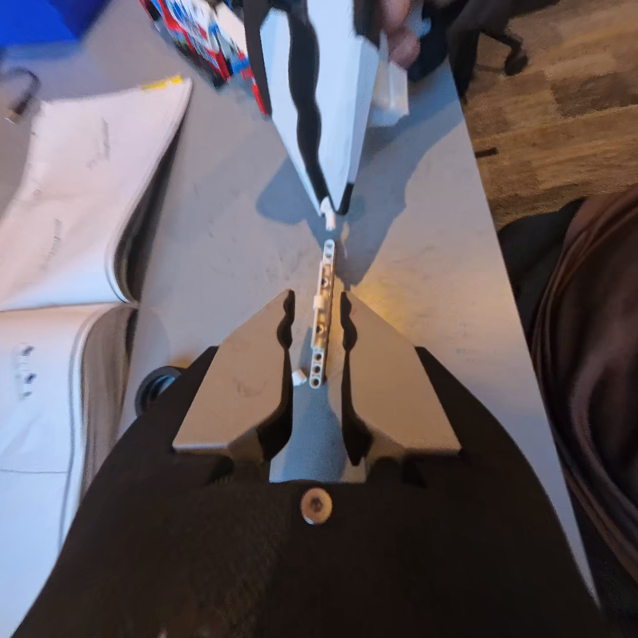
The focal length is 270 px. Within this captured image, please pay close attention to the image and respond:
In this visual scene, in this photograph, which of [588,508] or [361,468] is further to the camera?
[588,508]

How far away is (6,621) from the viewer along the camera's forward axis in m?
0.164

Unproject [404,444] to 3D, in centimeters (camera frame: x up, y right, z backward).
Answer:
(-3.0, 2.0, -6.4)

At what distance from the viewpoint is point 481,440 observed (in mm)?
65

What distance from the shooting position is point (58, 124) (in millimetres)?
314

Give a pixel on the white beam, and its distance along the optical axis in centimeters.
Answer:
(322, 317), 17.4 centimeters

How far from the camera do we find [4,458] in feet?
0.590

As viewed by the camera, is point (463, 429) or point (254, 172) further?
point (254, 172)

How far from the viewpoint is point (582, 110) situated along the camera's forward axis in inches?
35.51

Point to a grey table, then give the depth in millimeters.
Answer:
[214,241], 226 millimeters

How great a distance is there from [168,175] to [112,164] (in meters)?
0.072

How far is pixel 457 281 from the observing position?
0.573ft

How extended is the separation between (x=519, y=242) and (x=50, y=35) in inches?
25.75

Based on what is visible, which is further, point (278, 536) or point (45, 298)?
point (45, 298)

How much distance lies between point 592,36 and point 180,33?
4.959ft

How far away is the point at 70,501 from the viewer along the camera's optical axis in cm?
16.9

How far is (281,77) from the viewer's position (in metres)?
0.139

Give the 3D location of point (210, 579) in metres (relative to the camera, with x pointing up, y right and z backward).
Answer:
(-0.040, -0.017, -0.041)

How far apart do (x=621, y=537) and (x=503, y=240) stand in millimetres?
258
